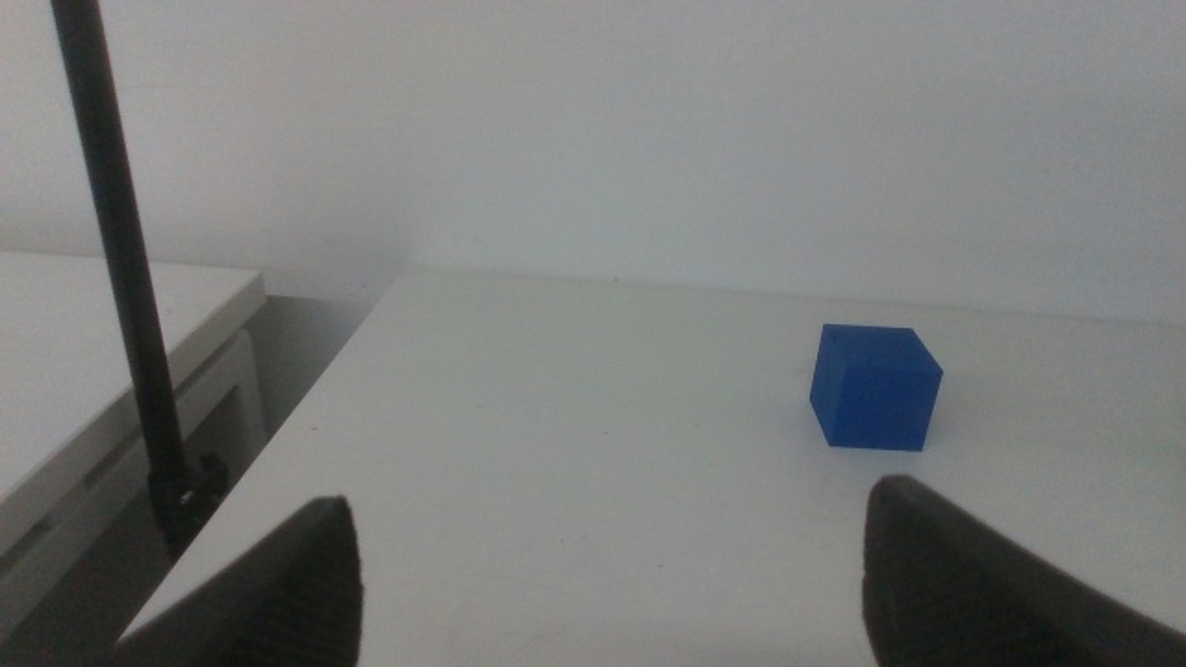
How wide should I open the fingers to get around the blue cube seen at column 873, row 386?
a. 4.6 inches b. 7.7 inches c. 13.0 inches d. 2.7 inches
d
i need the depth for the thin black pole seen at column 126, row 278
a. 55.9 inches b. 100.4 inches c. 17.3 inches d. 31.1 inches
c
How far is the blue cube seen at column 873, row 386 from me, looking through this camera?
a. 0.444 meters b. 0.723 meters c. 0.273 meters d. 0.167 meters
a
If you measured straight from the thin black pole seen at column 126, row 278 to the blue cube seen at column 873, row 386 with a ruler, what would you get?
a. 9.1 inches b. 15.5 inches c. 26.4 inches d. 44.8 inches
b
